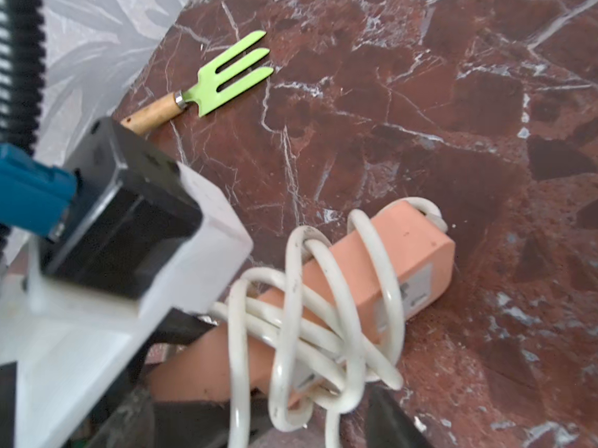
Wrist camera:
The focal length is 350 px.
Question: Give me the side offset to the green fork, measured from the fingertips. Answer in inches. Tell me briefly.
Answer: Around 3.9 in left.

Question: Can you tell how far the green fork is from the camera? Answer in inches. Answer in a sentence.
Answer: That's 15.2 in.

